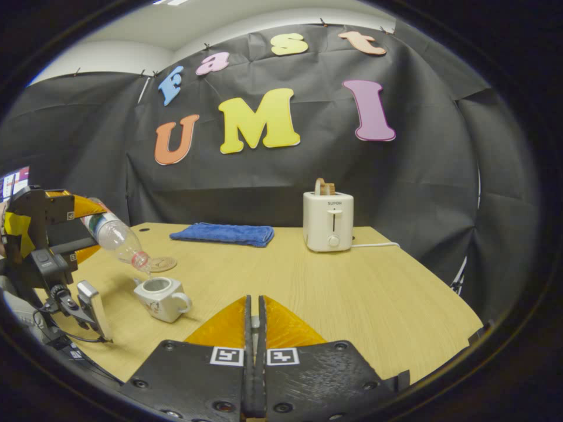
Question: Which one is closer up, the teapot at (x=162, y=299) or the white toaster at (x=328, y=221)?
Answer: teapot

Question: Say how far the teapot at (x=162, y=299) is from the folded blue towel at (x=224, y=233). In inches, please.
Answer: 16.9

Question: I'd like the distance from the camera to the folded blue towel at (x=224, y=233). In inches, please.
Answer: 23.6

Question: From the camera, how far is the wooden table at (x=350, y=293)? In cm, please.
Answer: 28.1

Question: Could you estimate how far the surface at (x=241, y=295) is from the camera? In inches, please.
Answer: 11.3

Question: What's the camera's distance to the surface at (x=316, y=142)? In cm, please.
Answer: 63.5

